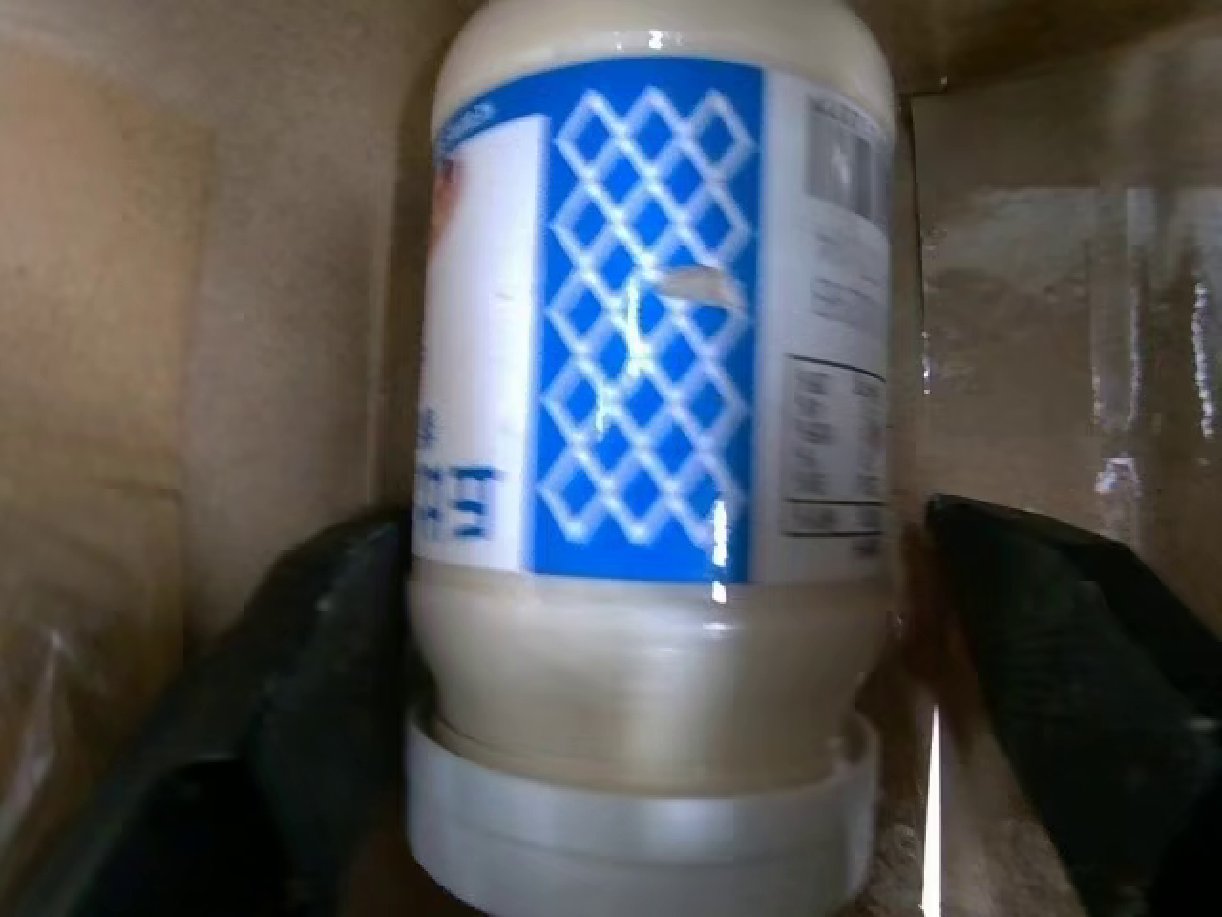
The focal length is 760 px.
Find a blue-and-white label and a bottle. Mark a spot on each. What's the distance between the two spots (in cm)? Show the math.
Blue-and-white label: pixel (655, 396), depth ≈ 7.0 cm
Bottle: pixel (652, 593), depth ≈ 6.8 cm
Difference in the image plane ≈ 1.8 cm
Depth difference = 7.0 - 6.8 = 0.2 cm
Total distance = sqrt(difference in the image plane^2 + depth difference^2) = sqrt(1.8^2 + 0.2^2) = 1.8 cm
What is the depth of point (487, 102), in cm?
7.8
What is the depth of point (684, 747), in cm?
6.8
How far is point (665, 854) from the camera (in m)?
0.065
